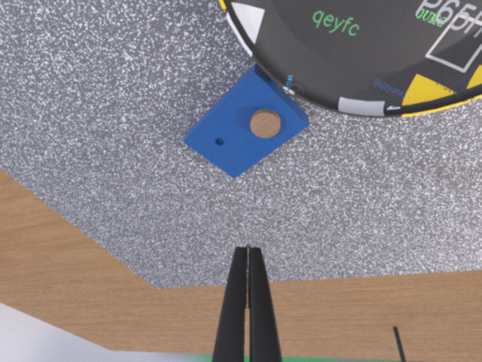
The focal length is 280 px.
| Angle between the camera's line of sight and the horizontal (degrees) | 44 |
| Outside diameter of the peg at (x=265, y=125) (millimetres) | 26 |
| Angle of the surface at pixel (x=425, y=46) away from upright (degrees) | 90 |
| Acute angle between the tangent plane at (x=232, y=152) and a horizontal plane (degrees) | 0 |
